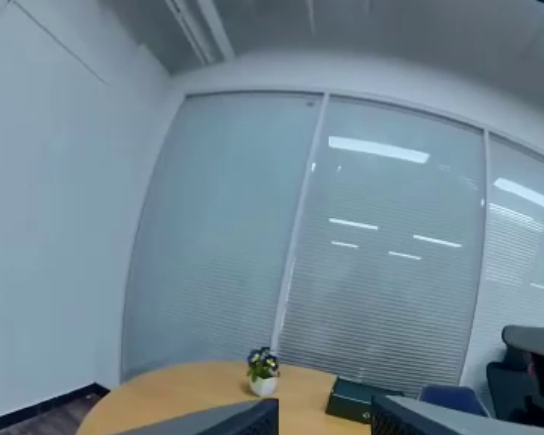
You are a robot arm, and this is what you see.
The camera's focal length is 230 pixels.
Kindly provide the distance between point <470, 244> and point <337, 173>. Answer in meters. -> Looks like 0.918 meters.
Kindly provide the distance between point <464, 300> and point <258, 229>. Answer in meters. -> Looks like 1.289 meters.
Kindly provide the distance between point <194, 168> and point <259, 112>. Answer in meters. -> Looks like 0.603 meters.
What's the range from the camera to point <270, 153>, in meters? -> I'd say 1.555 meters.
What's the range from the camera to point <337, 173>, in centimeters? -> Point <337, 173> sits about 137.8 centimeters away.
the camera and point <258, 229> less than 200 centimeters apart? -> Yes
